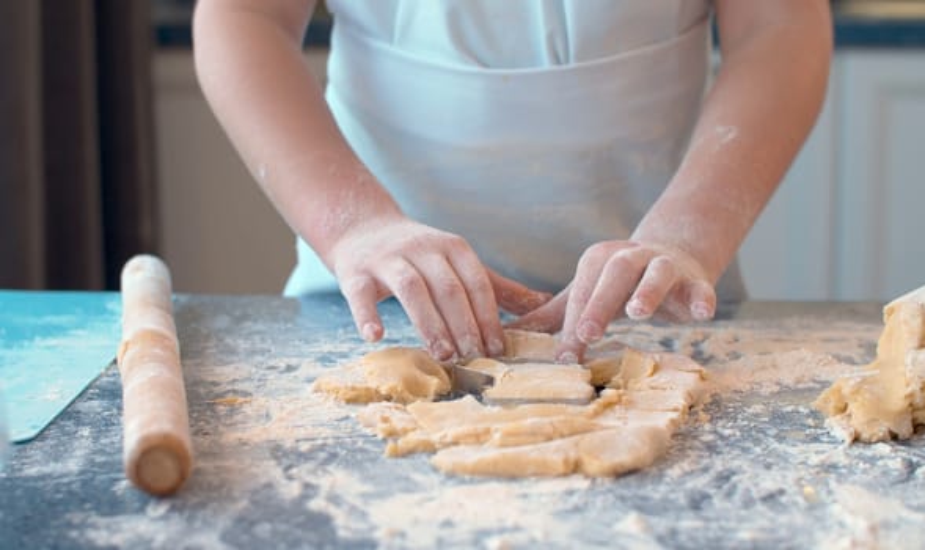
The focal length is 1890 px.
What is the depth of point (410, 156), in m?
1.881
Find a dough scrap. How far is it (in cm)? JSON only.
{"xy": [531, 425], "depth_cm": 138.4}
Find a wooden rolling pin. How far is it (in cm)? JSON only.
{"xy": [151, 381], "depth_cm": 142.6}
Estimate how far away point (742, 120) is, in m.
1.756
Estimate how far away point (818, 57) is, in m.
1.824
